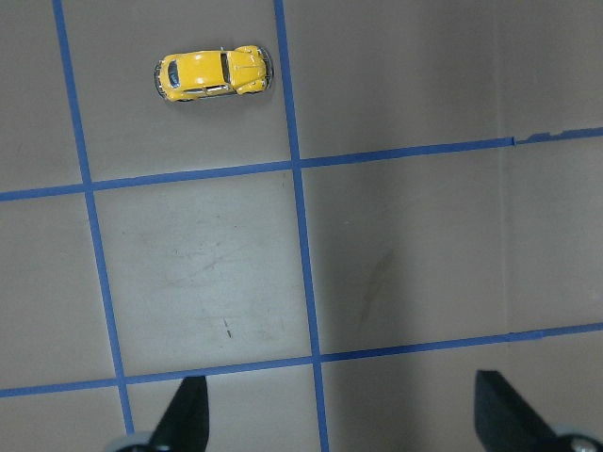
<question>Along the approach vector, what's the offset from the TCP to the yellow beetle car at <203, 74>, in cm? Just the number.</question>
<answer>31.7</answer>
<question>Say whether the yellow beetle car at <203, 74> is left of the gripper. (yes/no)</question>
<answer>yes</answer>
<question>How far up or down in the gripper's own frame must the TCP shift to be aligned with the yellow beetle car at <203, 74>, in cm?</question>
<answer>18.2 up</answer>
